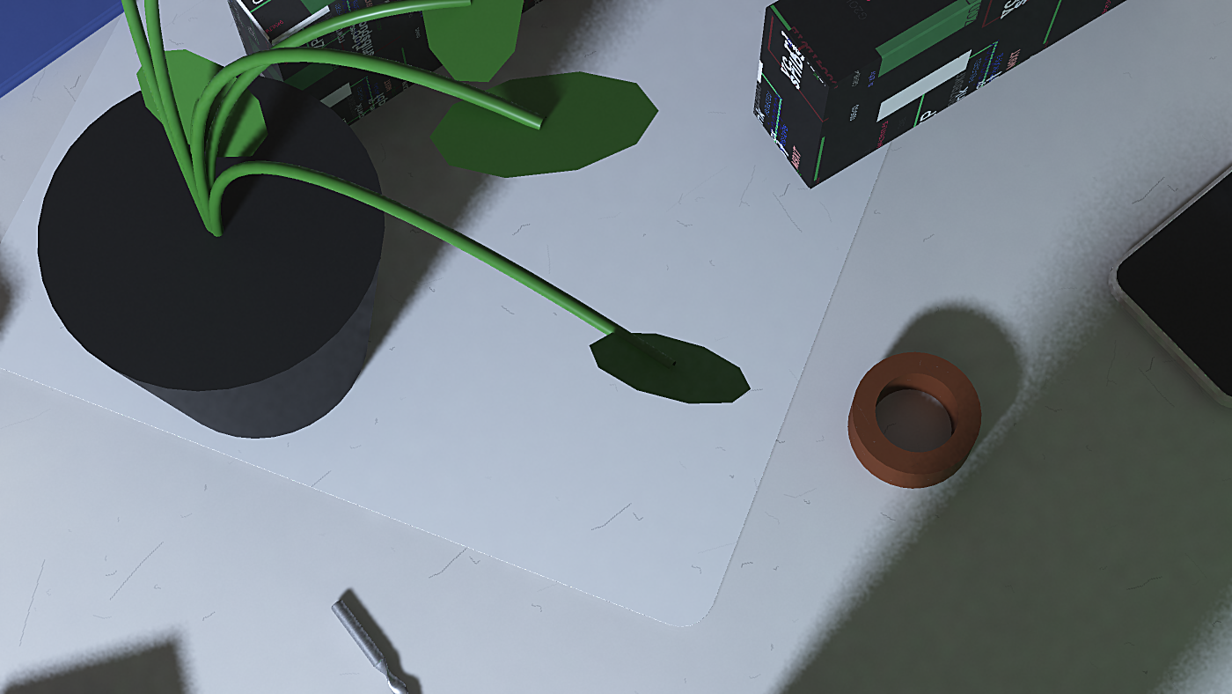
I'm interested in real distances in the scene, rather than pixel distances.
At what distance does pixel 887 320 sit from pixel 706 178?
0.095 metres

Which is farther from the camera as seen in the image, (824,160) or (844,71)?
(824,160)

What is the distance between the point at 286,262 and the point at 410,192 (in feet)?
0.450

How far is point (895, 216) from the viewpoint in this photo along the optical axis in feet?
2.850

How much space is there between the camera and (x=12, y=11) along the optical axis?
0.893 meters

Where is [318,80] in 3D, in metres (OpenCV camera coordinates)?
(-0.117, -0.104, 0.836)

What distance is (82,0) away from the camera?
0.895 m

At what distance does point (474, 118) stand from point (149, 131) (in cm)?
26.2

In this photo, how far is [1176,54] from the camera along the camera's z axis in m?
0.894

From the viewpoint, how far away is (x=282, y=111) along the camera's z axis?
764mm

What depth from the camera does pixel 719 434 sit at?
32.93 inches

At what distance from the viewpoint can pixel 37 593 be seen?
2.680ft

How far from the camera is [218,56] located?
896 mm

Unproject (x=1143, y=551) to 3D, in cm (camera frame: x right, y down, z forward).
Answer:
(20.3, 7.9, 82.0)

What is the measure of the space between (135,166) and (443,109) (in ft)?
0.546

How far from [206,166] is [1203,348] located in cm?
39.6

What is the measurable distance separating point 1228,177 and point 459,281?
0.314 m

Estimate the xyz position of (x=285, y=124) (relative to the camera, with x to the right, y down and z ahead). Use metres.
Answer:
(-0.118, -0.079, 0.763)

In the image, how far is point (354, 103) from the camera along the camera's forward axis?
34.25 inches

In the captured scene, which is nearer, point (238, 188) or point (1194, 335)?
point (238, 188)
